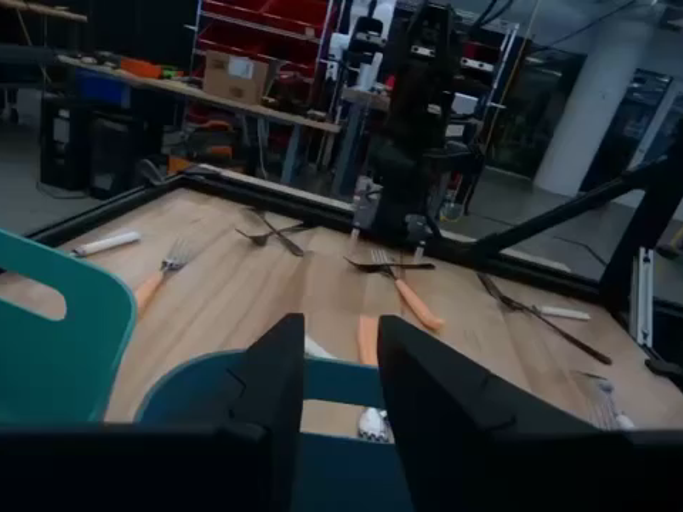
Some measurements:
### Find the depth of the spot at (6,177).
2.73 meters

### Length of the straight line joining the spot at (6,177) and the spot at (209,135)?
1.34 meters

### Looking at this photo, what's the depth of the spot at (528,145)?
5.26 meters

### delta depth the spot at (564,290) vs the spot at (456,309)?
0.17 meters

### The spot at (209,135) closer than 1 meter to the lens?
no

